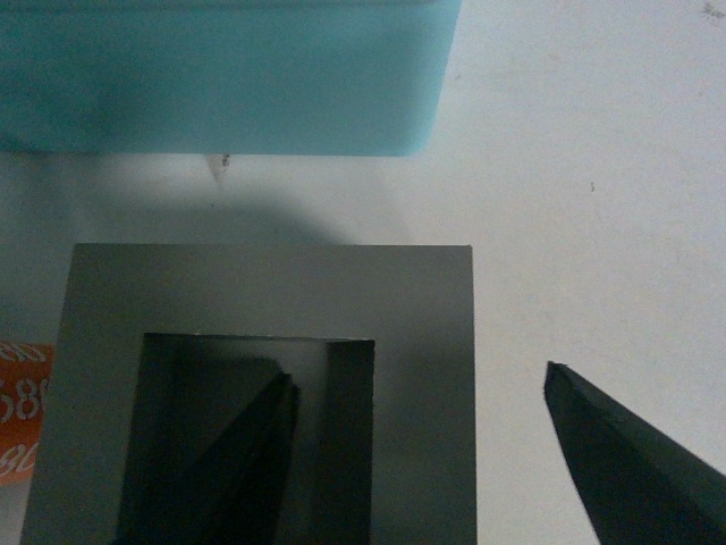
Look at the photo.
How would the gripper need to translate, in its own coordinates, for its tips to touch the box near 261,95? 40 millimeters left, 48 millimeters up and 75 millimeters forward in the gripper frame.
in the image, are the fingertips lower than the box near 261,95 Yes.
